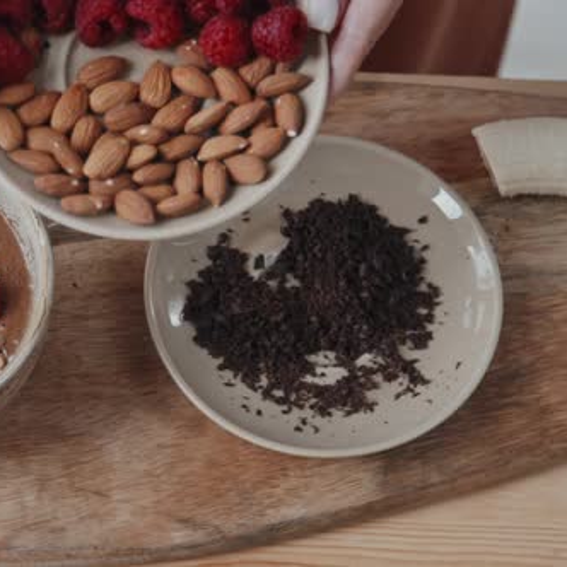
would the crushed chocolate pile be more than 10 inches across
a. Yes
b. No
b
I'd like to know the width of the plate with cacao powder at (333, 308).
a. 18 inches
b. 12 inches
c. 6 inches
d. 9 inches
c
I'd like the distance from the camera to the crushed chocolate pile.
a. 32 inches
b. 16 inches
a
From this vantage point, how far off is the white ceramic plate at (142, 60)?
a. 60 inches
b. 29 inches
b
